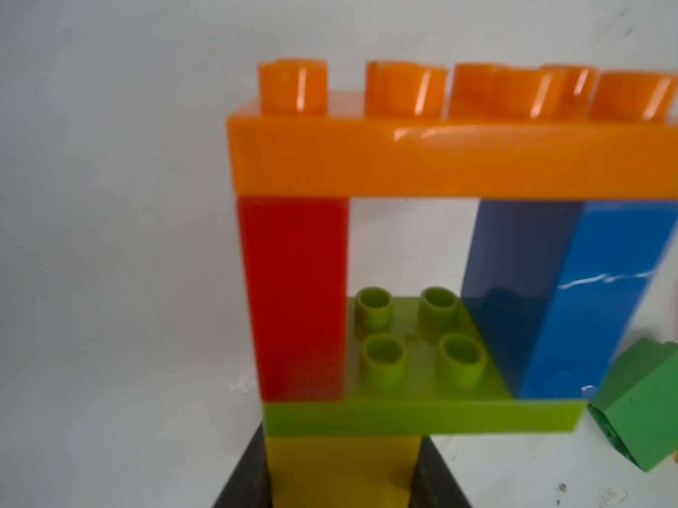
Query: Which has more distance from the camera: the spot at x=315, y=506 or the spot at x=57, y=131?
Result: the spot at x=57, y=131
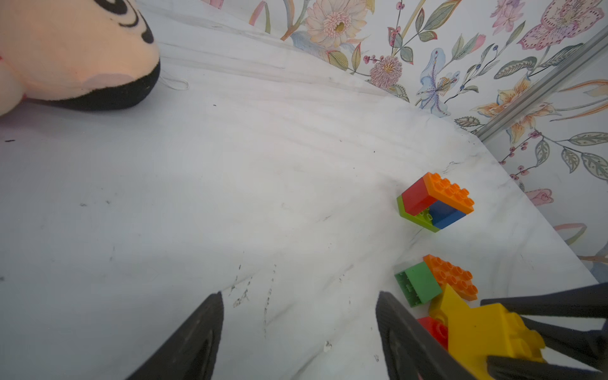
Query: Which has more distance from the camera: the spot at x=402, y=169 or the spot at x=180, y=162?
Result: the spot at x=402, y=169
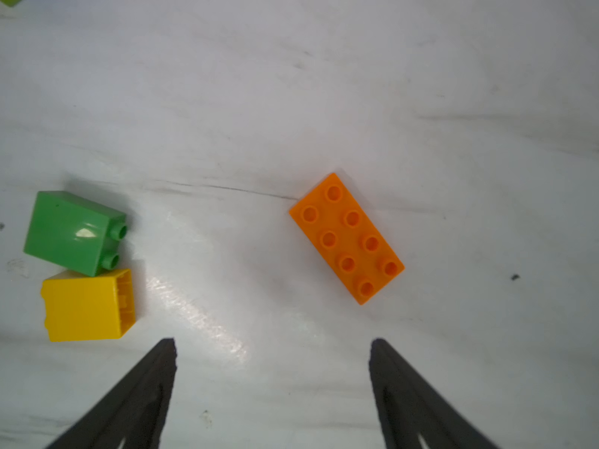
Query: Which has more distance from the camera: the spot at x=568, y=271 or the spot at x=223, y=195?
Result: the spot at x=568, y=271
